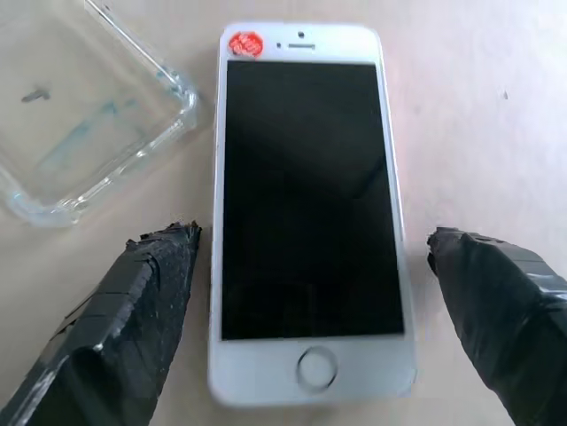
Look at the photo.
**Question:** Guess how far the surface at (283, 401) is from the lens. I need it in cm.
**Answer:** The camera is 8.2 cm from the surface at (283, 401).

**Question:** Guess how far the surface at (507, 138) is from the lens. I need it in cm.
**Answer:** The camera is 11.9 cm from the surface at (507, 138).

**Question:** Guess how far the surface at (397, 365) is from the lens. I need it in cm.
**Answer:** The camera is 8.7 cm from the surface at (397, 365).

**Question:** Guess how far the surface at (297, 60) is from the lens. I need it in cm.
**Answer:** The camera is 11.1 cm from the surface at (297, 60).

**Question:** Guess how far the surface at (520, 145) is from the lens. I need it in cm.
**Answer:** The camera is 11.9 cm from the surface at (520, 145).

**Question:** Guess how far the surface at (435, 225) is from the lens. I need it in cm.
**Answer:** The camera is 10.9 cm from the surface at (435, 225).

